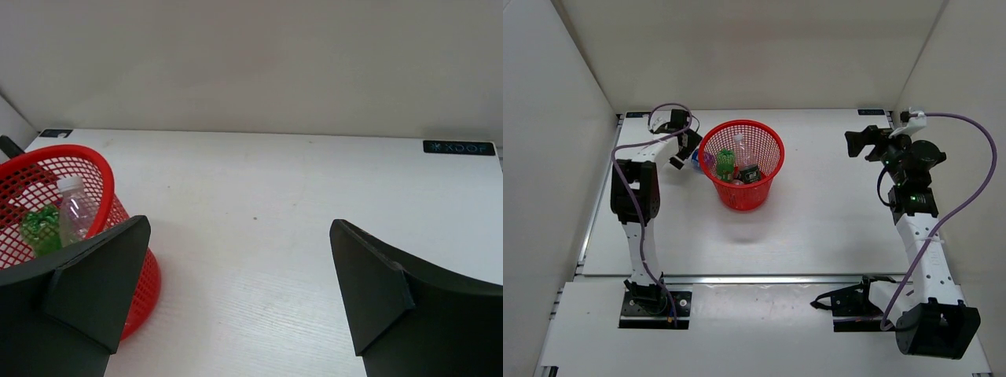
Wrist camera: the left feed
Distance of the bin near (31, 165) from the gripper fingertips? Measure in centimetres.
40.8 centimetres
